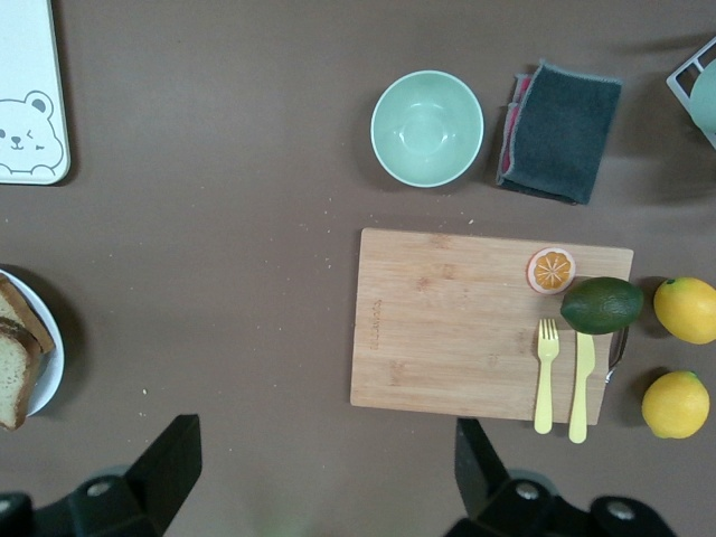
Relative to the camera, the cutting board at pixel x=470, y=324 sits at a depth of 0.545 meters.
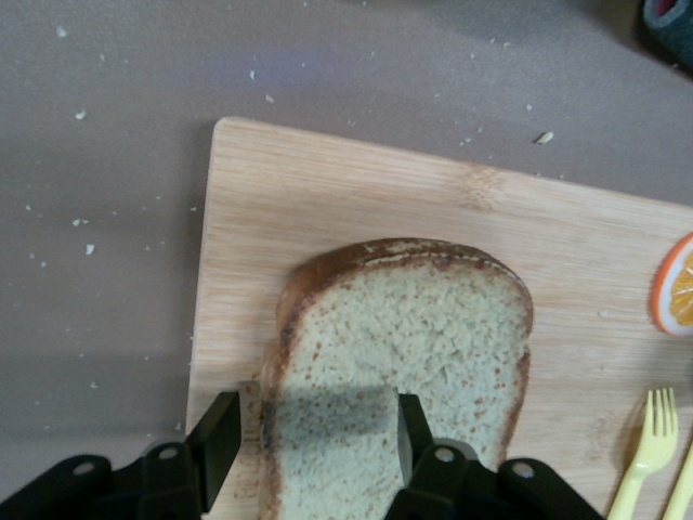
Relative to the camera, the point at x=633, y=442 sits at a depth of 0.233 meters.
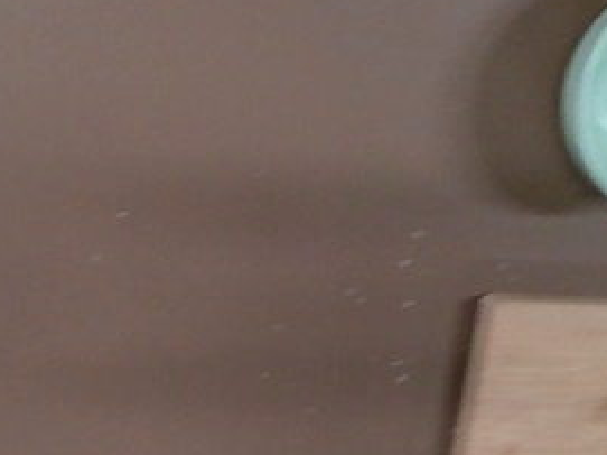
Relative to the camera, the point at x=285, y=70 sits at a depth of 0.454 meters.
